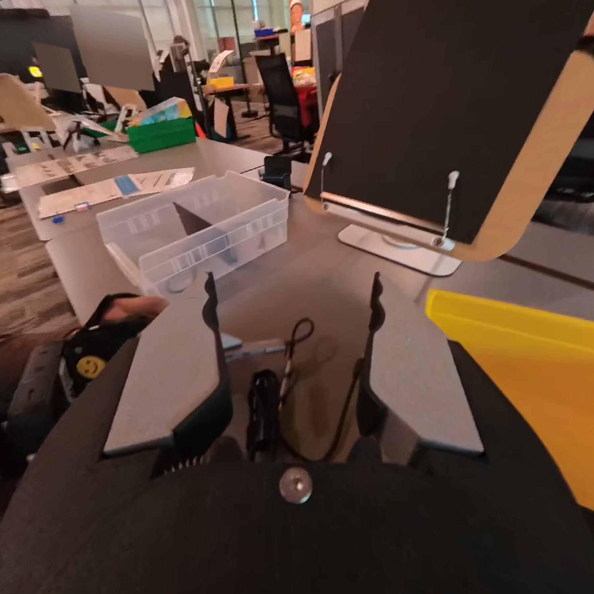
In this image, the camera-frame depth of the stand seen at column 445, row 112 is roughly 36.6 cm.
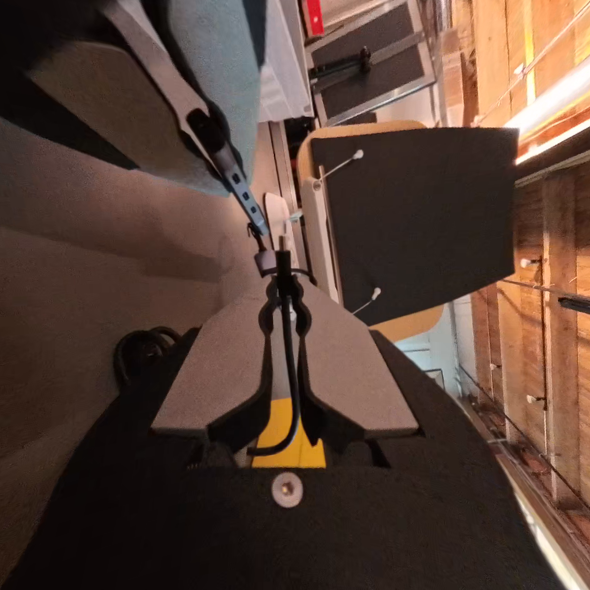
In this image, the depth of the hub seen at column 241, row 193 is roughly 14.6 cm.
